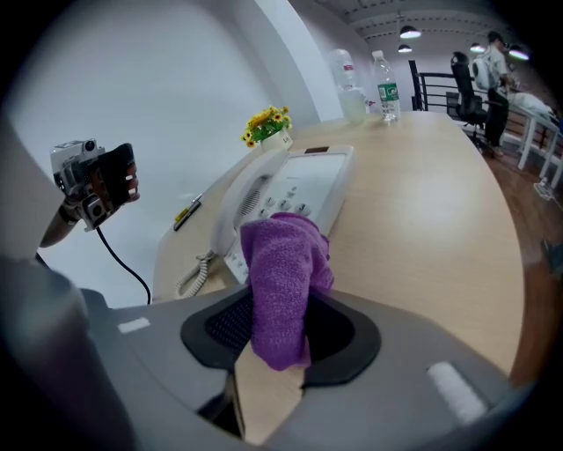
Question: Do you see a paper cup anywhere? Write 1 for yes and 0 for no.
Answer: 0

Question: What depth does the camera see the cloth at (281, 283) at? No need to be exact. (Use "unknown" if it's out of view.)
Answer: Roughly 3 inches

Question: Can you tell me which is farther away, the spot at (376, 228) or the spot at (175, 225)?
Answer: The spot at (175, 225)

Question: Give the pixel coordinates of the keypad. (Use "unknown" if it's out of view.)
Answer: (290, 198)

